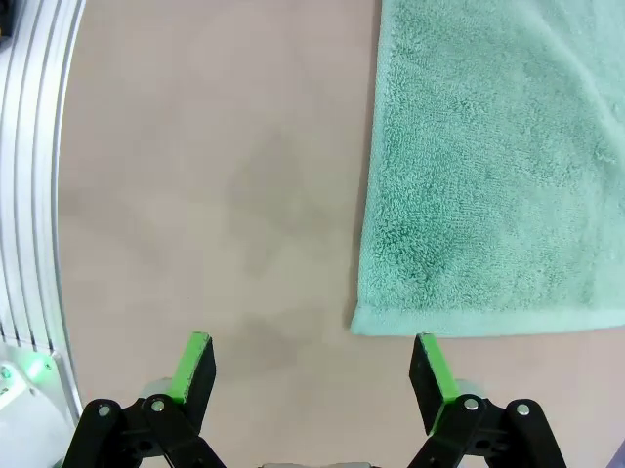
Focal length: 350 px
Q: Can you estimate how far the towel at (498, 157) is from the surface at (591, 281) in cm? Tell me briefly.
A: From the surface at (591, 281) to the towel at (498, 157) it is 12.8 cm.
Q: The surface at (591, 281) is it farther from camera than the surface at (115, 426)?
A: Yes
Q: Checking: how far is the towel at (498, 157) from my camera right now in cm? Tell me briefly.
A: Looking through the camera, the towel at (498, 157) is about 17.6 cm away.
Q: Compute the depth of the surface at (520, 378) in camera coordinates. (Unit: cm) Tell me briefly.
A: In this image, the depth of the surface at (520, 378) is roughly 21.4 cm.
